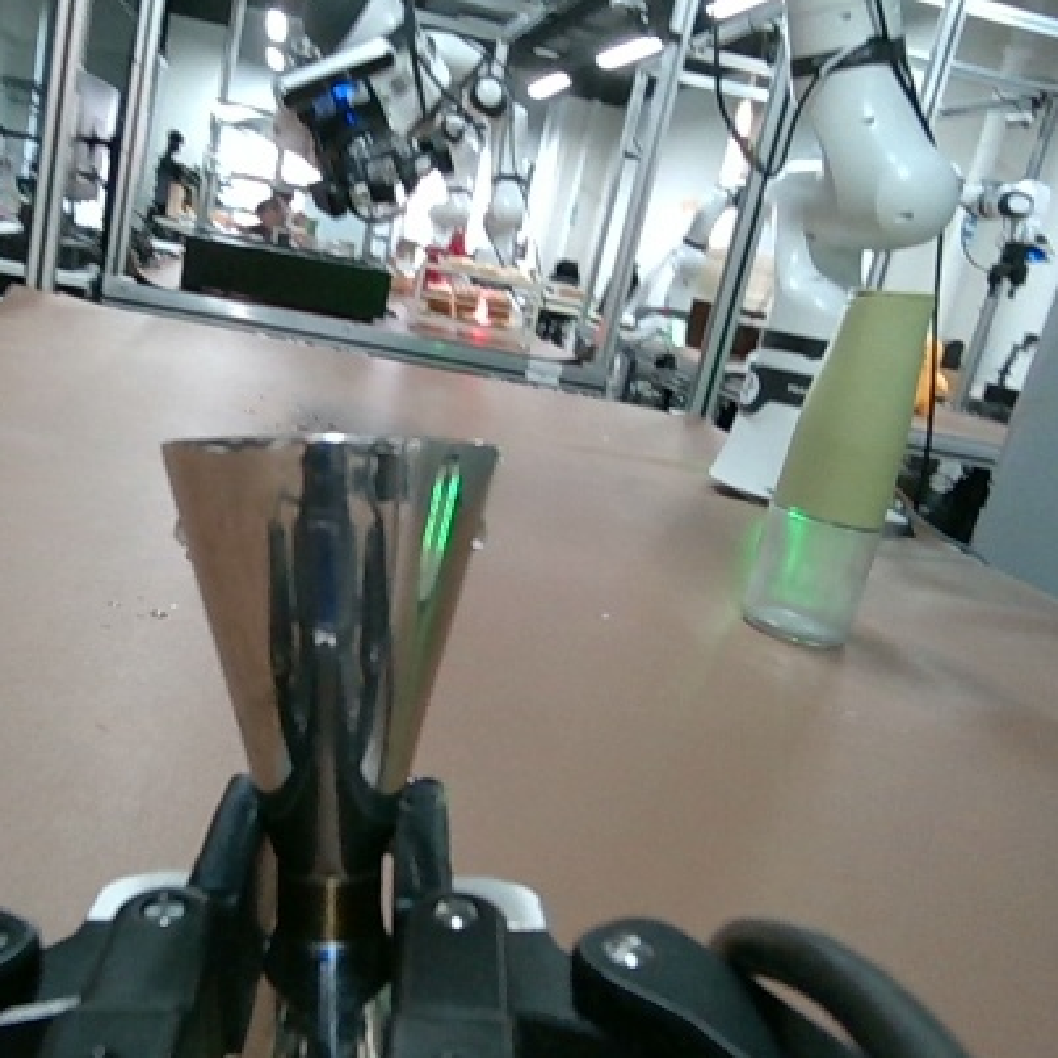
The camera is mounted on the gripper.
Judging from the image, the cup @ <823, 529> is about 9 inches long.
